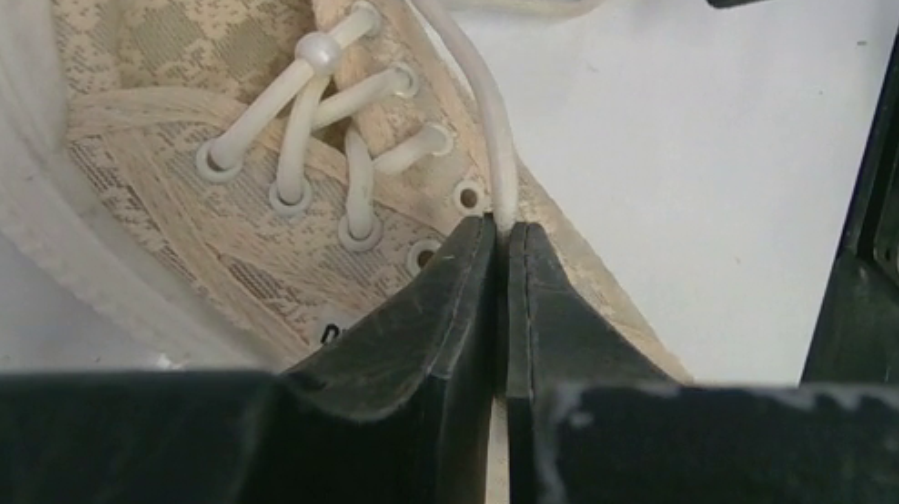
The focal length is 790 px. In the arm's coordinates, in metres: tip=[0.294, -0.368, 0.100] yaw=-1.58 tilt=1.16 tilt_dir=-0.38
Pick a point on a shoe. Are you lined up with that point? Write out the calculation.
Shoe: pixel (162, 0)
Where the gripper would land if it went straight down: (312, 239)
Offset right in the image ≈ -0.051 m
Offset up in the image ≈ 0.050 m
Image right, in the arm's axes = (cos(yaw), sin(yaw)) = (cos(-1.58), sin(-1.58)) = (-0.009, -1.000)
Image up, in the arm's axes = (-sin(yaw), cos(yaw)) = (1.000, -0.009)
Move = offset right × image right + offset up × image up = -0.051 × (-0.009, -1.000) + 0.050 × (1.000, -0.009) = (0.050, 0.051) m
Goal = tip + move = (0.294, -0.368) + (0.050, 0.051) = (0.344, -0.317) m
Distance to move = √(0.050² + 0.051²) = 0.071 m
Lined up (within 0.02 m)? 0.071 ≥ 0.02, so no
